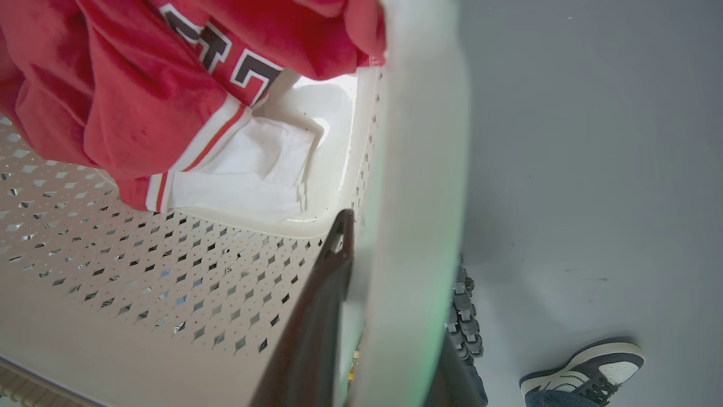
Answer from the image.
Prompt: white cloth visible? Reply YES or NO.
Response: YES

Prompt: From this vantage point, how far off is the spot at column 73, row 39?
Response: 179 mm

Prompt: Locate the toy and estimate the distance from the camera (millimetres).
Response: The camera can't see the toy from here.

